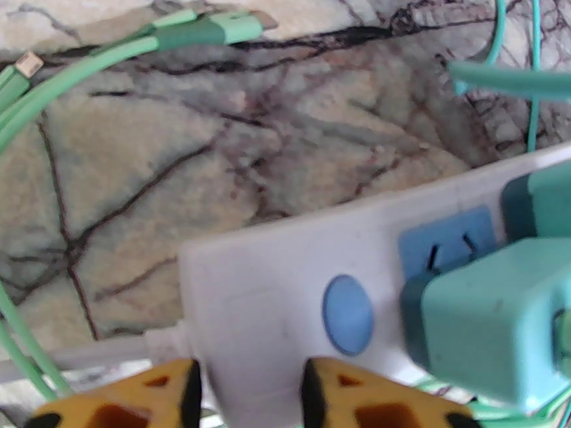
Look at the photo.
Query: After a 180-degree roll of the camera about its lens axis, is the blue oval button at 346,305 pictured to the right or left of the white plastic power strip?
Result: left
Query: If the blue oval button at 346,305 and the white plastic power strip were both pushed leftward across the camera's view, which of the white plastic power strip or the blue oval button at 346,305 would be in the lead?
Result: the white plastic power strip
